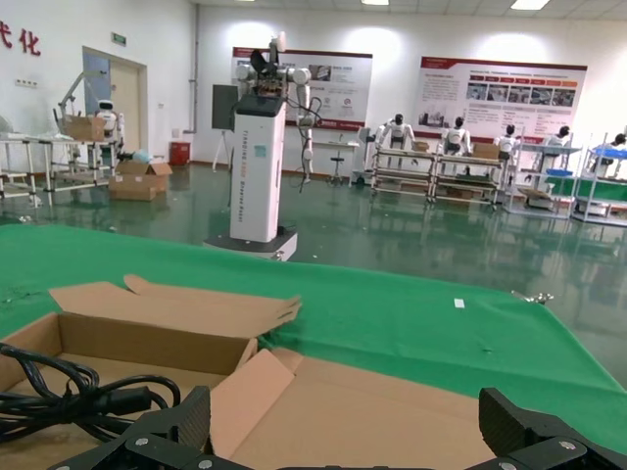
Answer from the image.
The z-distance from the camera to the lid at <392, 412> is 0.40 m.
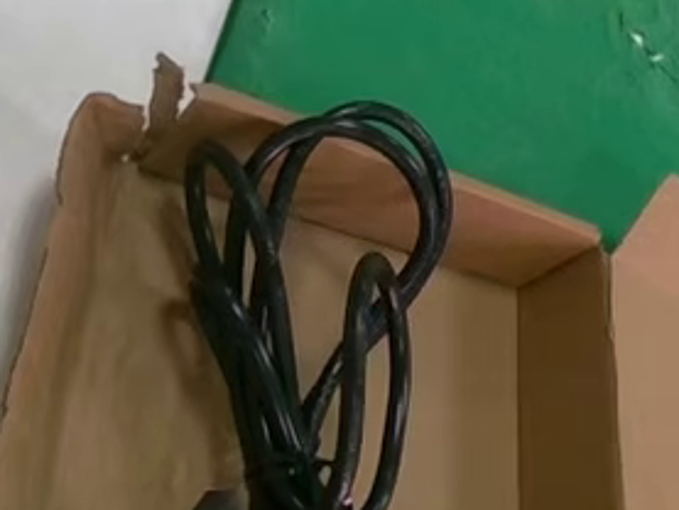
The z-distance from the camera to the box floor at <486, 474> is 0.38 m.
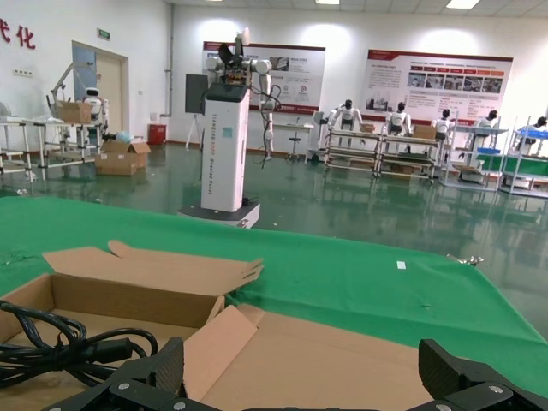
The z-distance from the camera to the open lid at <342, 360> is 0.40 m.
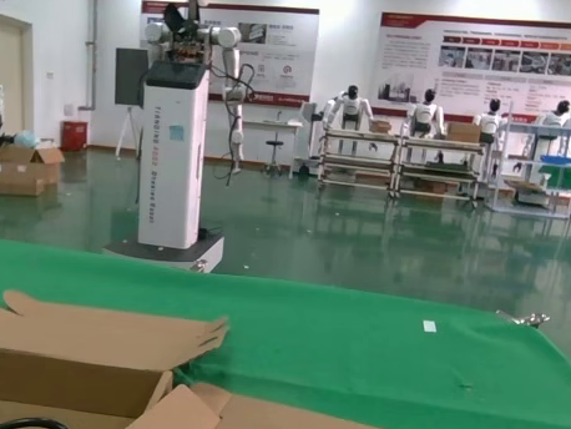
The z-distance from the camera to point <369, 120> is 6.01 m.
